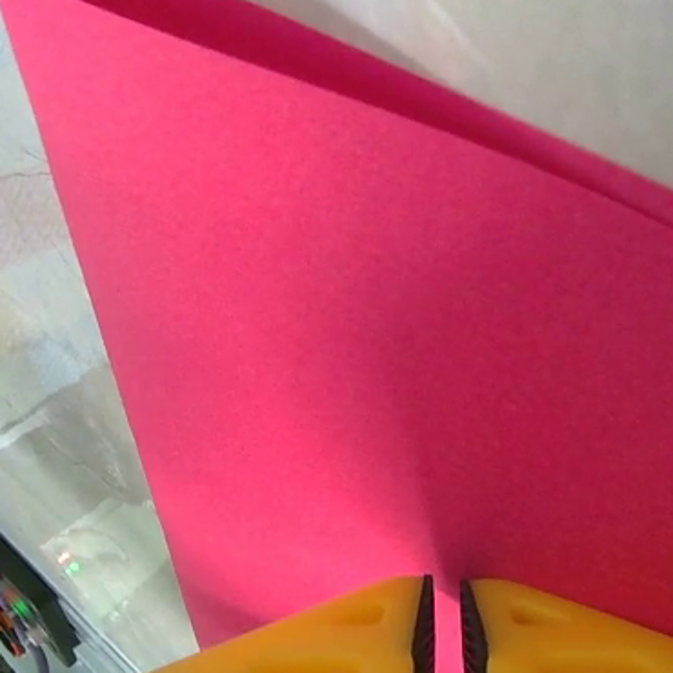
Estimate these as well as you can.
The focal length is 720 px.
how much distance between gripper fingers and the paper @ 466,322 About 4.5 centimeters from the paper @ 466,322.
